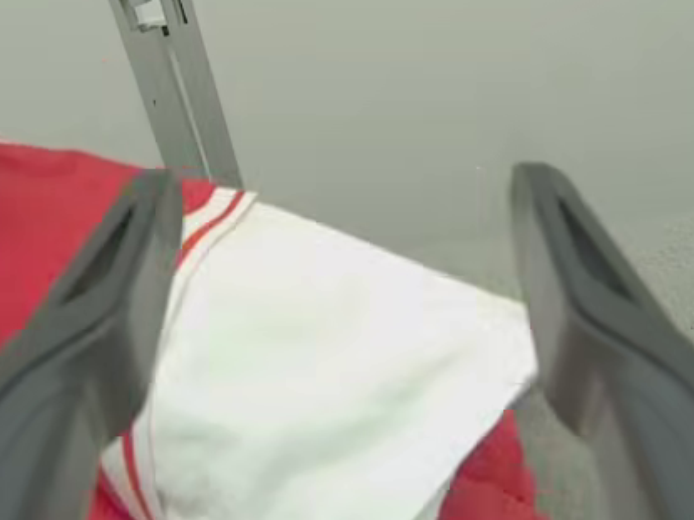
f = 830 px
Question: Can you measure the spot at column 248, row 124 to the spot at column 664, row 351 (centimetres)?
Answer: Around 75.0 centimetres

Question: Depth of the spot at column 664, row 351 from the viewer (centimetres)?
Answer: Around 8.4 centimetres

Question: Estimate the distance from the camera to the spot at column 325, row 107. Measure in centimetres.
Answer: Around 79.2 centimetres

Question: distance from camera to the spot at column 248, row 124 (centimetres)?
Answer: Around 80.9 centimetres

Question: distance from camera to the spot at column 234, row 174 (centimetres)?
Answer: Around 83.7 centimetres

